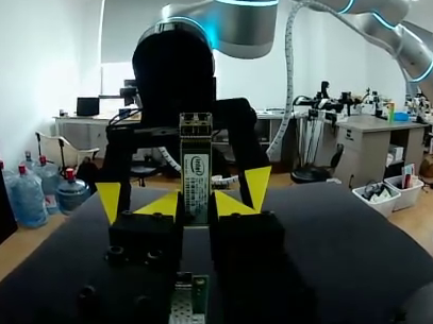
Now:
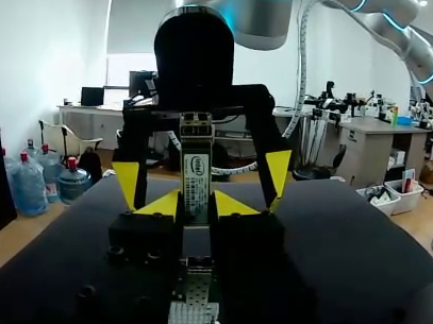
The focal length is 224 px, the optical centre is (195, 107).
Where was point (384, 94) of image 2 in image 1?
[380, 90]
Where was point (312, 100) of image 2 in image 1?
[307, 101]
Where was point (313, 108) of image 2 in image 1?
[309, 109]
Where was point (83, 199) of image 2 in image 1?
[82, 207]
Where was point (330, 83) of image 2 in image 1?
[324, 83]
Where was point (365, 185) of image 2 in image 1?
[365, 183]
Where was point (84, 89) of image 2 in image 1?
[79, 100]
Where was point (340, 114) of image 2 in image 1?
[336, 113]
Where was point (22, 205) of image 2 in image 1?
[23, 217]
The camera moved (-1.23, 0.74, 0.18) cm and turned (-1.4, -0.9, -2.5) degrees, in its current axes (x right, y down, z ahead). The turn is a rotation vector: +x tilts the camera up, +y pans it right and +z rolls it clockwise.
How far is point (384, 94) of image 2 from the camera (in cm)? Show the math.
In image 1: (380, 90)
Lens distortion: too large to triangulate
Estimated depth ≈ 223.3 cm
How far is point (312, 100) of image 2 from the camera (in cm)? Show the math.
In image 1: (307, 101)
Lens distortion: too large to triangulate
Estimated depth ≈ 214.8 cm
